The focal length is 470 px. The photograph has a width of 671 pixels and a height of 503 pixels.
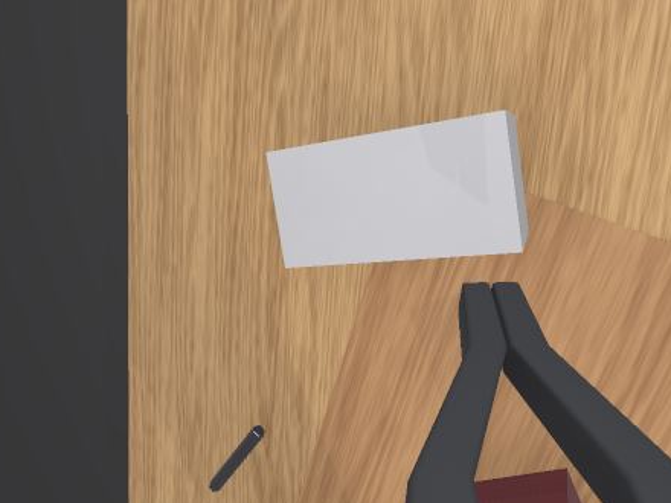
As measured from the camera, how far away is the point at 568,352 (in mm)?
180

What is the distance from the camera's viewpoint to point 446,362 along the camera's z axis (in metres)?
0.202

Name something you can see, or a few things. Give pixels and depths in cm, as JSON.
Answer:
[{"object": "block", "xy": [403, 194], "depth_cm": 15.7}]

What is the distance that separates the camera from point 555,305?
178mm

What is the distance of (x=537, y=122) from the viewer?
16.6 centimetres

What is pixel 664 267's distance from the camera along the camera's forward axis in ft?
0.522

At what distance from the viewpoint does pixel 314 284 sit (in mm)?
223

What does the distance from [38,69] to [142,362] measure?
1191 millimetres

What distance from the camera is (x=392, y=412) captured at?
0.219 metres

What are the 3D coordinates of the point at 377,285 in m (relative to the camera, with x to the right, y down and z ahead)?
(0.019, 0.015, 0.209)

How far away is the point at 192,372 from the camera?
0.267 meters

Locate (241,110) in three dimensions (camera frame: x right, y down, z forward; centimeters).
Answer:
(-4.3, -6.6, 21.9)
